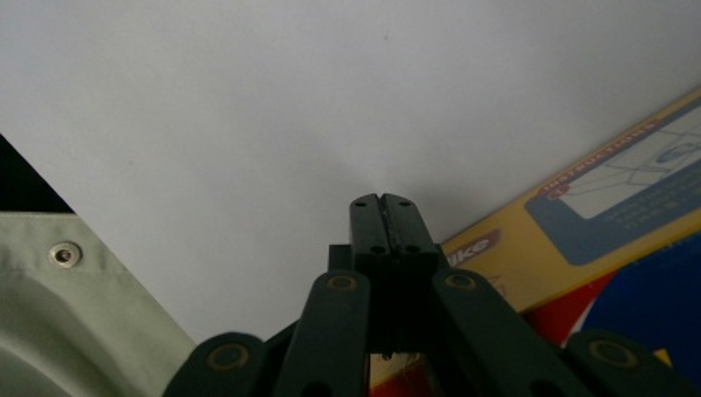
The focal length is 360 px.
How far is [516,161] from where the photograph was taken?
144mm

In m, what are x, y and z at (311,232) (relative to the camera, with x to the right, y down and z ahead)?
(-0.017, 0.015, 0.158)

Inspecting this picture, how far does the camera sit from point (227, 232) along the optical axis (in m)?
0.16

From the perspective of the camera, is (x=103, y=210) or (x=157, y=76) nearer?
(x=157, y=76)

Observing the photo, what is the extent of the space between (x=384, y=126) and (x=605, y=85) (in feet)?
0.27

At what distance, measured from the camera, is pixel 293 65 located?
136 mm

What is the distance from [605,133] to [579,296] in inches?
3.03

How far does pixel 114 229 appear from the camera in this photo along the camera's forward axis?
169 mm

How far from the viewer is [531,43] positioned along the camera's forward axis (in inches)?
5.01

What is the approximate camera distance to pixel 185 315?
0.595 ft

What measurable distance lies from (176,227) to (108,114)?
55mm

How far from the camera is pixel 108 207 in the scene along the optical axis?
0.17m

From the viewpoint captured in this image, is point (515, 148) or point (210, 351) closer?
point (210, 351)

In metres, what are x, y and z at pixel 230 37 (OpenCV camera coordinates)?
(-0.044, -0.059, 0.132)

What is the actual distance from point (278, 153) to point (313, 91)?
0.03 metres

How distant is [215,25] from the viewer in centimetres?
13.1

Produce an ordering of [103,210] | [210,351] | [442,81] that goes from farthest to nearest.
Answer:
[103,210] → [442,81] → [210,351]

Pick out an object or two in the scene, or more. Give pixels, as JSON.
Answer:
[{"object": "pale sleeve", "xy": [66, 315]}]
